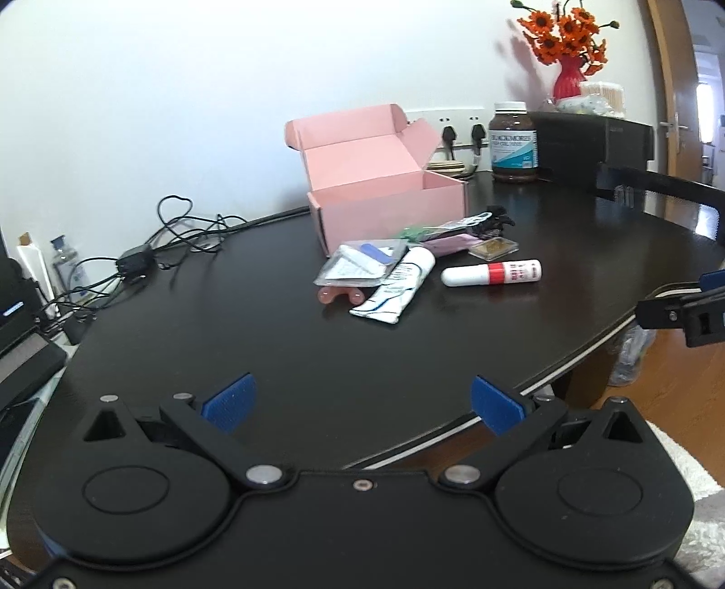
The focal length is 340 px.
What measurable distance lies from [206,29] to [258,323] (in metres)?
0.60

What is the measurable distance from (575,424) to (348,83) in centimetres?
69.4

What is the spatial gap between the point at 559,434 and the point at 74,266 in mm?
757

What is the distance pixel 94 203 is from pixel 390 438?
693mm

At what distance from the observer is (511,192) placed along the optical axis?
1.748 feet

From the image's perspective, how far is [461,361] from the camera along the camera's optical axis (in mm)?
195

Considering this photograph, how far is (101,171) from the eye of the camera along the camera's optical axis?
48.2 centimetres

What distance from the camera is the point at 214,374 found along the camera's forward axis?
8.55 inches

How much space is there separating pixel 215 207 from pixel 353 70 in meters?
0.39

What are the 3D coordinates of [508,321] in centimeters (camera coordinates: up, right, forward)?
(-1.7, 10.2, 22.1)

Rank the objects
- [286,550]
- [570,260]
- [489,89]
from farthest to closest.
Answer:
[489,89] → [570,260] → [286,550]

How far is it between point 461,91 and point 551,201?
0.38m

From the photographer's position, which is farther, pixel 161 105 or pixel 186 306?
pixel 161 105

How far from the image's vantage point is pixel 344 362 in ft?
0.70

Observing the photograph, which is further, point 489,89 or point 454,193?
point 489,89

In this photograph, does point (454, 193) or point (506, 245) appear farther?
point (454, 193)

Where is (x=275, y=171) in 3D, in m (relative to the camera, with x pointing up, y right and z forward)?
(0.240, -0.168, 0.612)

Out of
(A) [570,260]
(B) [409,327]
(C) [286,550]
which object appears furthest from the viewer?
(A) [570,260]

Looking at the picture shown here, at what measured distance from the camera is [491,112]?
697mm

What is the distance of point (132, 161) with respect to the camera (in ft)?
1.65

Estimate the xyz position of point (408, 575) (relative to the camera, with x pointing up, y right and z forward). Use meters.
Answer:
(-0.040, 0.007, 0.036)

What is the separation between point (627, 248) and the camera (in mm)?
288

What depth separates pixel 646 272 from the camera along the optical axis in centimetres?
24.0
